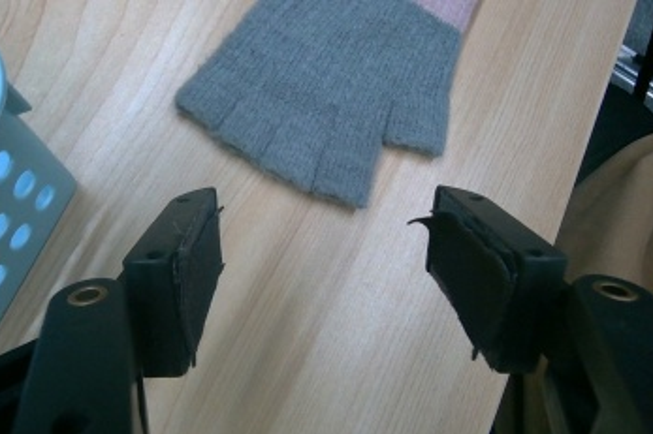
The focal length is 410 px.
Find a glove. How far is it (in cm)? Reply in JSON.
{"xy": [322, 83], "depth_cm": 19.0}
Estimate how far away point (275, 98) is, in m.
0.185
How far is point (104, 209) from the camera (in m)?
0.163
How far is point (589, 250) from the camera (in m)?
0.233
